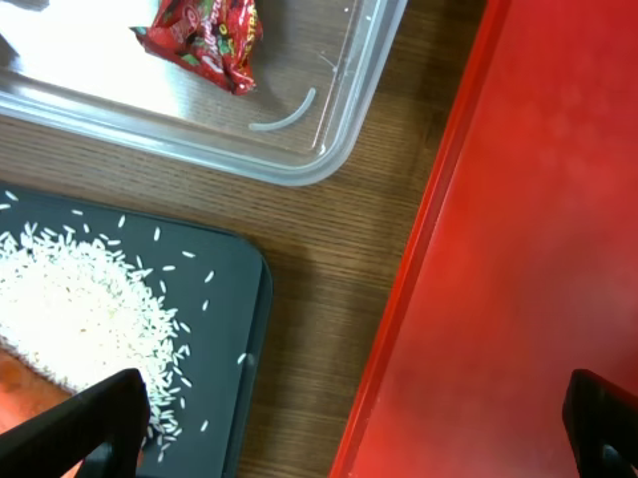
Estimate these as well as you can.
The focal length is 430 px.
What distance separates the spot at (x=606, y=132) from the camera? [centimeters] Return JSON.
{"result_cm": 22.1}
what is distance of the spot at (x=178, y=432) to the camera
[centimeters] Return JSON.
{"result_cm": 24.7}
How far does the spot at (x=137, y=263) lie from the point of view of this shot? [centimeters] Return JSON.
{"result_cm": 23.3}
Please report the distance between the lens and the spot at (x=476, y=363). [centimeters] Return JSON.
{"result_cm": 24.3}
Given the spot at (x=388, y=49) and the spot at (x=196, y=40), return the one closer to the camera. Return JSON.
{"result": "spot at (x=196, y=40)"}
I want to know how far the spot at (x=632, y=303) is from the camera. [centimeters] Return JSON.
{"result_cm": 23.6}
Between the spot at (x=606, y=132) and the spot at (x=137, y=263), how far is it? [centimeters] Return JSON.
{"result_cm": 26.2}
